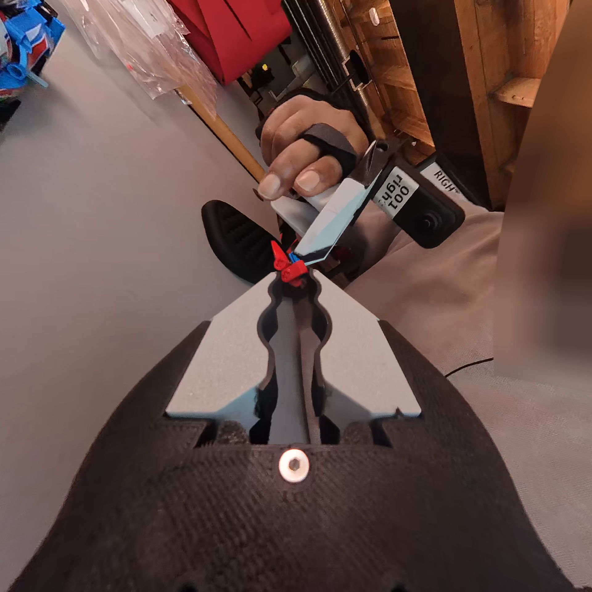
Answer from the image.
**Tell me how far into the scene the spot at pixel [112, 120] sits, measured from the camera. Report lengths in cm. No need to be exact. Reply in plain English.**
The camera sees the spot at pixel [112, 120] at a depth of 27 cm.

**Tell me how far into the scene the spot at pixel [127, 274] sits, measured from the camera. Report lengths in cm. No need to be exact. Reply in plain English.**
The spot at pixel [127, 274] sits 18 cm from the camera.

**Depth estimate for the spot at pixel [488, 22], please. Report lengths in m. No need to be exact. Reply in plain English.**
In this image, the depth of the spot at pixel [488, 22] is roughly 2.87 m.

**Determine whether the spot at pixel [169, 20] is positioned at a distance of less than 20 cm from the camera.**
no

